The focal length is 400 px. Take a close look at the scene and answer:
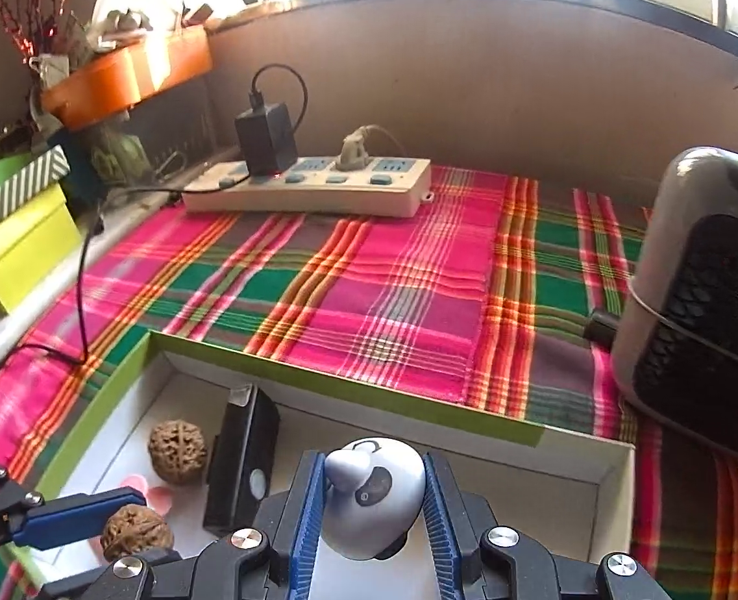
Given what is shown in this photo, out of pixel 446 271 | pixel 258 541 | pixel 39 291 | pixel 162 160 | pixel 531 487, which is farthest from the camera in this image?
pixel 162 160

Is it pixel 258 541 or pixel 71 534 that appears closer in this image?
pixel 258 541

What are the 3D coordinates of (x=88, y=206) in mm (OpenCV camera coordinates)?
(-414, -157, 480)

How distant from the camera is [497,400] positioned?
0.18m

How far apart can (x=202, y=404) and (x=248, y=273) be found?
0.12m

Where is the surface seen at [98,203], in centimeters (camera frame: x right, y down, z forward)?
(-39.2, -15.8, 48.0)

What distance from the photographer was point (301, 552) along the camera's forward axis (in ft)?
0.23

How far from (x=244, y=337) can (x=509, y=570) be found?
203mm

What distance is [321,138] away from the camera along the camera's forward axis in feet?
1.67

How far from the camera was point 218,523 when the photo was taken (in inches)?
4.82

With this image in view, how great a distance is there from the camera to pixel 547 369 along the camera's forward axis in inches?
7.56

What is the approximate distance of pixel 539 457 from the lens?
139mm

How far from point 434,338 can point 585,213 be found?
212mm

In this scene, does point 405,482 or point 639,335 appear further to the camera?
point 639,335

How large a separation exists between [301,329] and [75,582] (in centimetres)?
17.9

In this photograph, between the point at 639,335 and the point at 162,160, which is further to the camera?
the point at 162,160

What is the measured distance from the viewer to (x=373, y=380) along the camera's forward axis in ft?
0.65

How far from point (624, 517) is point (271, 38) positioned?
594mm

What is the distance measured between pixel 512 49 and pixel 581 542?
0.44m

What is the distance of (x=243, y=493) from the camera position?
132mm

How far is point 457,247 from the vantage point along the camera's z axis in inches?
11.24

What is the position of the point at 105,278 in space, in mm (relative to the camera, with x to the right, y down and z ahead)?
(-252, -30, 325)

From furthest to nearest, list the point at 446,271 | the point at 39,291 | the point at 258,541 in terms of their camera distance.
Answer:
the point at 39,291 > the point at 446,271 > the point at 258,541
